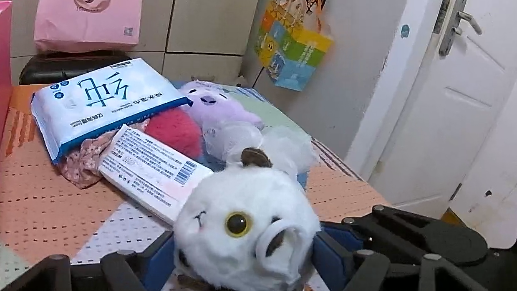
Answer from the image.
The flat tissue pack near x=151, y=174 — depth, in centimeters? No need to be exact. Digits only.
20

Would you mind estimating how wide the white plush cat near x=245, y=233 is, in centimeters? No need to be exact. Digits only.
6

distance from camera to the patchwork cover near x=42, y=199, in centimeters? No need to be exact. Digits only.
18

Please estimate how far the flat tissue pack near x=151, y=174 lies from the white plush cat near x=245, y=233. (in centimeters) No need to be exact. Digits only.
9

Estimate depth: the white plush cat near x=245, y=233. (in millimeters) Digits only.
131

